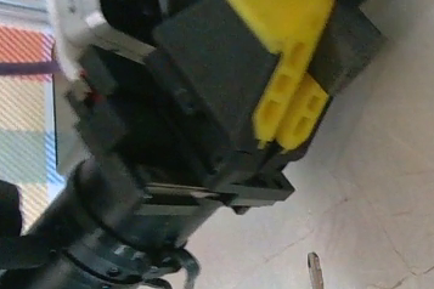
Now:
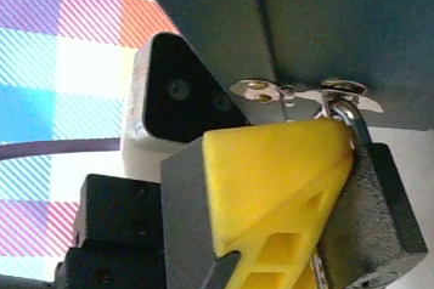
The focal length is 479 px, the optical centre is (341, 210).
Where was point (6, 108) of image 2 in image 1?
out of view
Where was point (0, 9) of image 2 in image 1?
out of view
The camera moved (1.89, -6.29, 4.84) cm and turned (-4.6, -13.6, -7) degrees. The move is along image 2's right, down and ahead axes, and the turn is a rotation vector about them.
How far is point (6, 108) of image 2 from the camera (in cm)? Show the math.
In image 1: out of view, so can't triangulate
Estimated depth: about 72.5 cm
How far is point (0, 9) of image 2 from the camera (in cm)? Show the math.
In image 1: out of view, so can't triangulate
Estimated depth: about 72.5 cm
